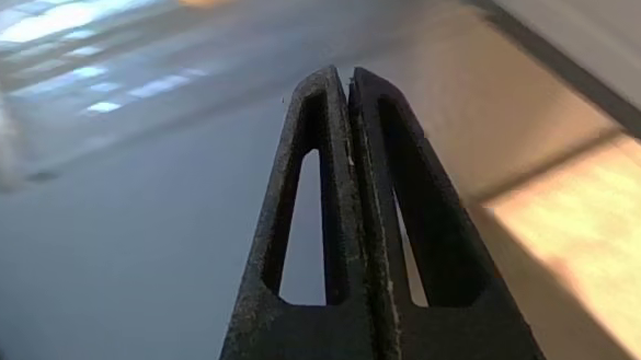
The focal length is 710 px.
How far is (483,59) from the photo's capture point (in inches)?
42.31

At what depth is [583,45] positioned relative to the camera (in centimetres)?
56.6

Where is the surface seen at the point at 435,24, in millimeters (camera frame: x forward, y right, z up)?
(897, 145, 200)

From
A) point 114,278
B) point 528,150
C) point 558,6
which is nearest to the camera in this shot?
point 558,6

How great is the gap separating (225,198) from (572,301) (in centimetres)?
80.1

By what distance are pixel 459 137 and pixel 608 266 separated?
1.485 ft

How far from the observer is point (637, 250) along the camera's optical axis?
1456 millimetres

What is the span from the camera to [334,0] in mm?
757

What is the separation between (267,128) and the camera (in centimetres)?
82.9

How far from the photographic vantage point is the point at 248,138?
82.7 centimetres

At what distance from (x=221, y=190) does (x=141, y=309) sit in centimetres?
20.7

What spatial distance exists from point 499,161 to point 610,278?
0.323 m

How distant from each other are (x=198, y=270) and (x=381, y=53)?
374mm

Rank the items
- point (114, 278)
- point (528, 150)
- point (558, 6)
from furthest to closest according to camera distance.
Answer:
point (528, 150)
point (114, 278)
point (558, 6)

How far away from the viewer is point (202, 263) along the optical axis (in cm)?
94.2

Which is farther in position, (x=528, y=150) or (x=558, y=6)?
(x=528, y=150)

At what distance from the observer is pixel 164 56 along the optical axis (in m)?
0.683

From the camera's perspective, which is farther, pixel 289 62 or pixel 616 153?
pixel 616 153

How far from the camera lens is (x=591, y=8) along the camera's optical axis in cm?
54.3

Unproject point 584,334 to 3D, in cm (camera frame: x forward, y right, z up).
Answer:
(133.7, 47.4, -27.5)

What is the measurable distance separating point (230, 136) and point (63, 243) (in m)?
0.219

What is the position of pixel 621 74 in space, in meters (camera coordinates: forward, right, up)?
(0.546, 0.229, 0.081)

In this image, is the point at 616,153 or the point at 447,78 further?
the point at 616,153
